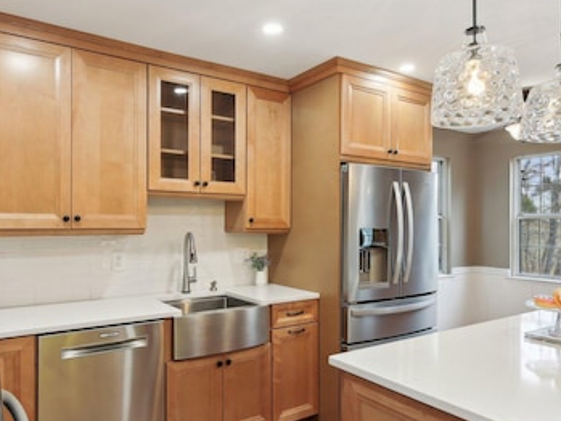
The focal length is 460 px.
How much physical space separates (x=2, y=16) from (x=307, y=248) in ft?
7.17

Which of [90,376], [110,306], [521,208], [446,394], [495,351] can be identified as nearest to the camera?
[446,394]

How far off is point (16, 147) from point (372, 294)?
227 centimetres

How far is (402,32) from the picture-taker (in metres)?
2.64

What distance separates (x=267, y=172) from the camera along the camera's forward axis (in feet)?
11.0

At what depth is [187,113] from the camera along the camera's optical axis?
305 centimetres

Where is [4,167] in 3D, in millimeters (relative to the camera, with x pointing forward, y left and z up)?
(2462, 1436, 213)

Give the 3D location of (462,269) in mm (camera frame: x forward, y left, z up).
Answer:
(4794, -1932, -633)

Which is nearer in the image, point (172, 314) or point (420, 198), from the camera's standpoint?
point (172, 314)

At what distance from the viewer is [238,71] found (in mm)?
3240

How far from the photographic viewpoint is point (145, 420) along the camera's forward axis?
241 centimetres

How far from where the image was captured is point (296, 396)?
2973 millimetres

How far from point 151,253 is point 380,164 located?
1701mm

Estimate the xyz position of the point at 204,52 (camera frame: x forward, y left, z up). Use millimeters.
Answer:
(2956, 464, 973)

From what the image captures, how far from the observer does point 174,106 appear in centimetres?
302

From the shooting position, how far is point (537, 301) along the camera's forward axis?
6.13 feet

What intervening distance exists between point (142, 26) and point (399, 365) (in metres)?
2.20

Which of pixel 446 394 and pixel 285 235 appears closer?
pixel 446 394

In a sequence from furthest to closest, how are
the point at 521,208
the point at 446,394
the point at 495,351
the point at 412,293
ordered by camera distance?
the point at 521,208
the point at 412,293
the point at 495,351
the point at 446,394

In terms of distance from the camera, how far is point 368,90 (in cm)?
318

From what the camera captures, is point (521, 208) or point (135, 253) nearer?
point (135, 253)

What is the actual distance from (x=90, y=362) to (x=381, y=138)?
229 centimetres

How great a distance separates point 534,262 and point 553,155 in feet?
3.45
